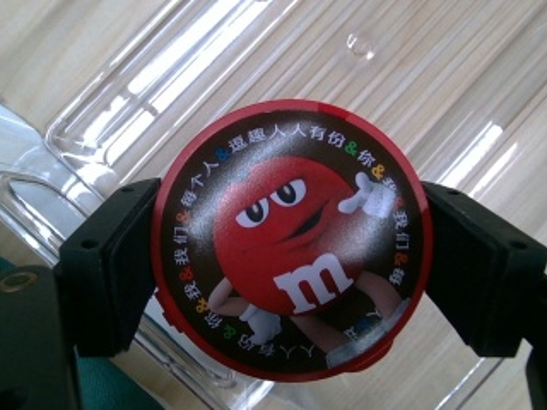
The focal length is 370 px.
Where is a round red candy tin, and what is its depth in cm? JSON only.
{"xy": [293, 229], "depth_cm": 7.7}
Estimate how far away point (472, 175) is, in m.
0.169
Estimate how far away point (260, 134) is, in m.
0.080
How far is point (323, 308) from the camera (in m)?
0.077
